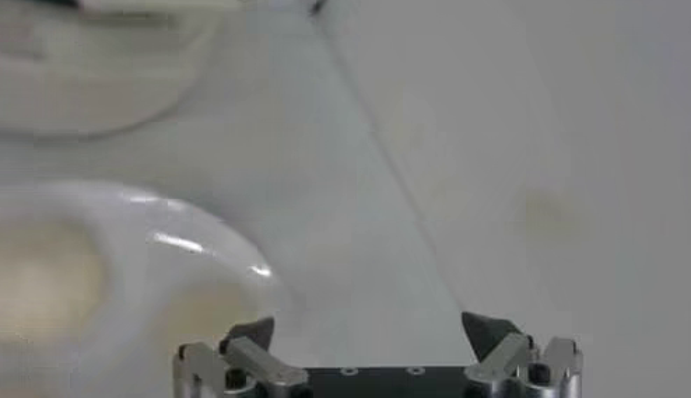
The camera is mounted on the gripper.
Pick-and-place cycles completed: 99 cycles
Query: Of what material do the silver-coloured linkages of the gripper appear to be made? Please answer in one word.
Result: Metal
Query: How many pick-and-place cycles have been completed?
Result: A total of 99 cycles have been completed.
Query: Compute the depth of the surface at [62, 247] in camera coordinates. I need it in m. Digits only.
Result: 0.318
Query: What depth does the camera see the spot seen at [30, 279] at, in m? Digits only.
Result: 0.302
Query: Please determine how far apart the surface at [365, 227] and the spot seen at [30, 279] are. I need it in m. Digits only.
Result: 0.297
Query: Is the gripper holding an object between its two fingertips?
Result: No, there is nothing held between the two fingertips.
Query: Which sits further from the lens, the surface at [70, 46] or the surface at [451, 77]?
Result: surface at [451, 77]
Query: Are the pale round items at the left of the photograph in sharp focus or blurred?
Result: The pale round items at the left are blurred.
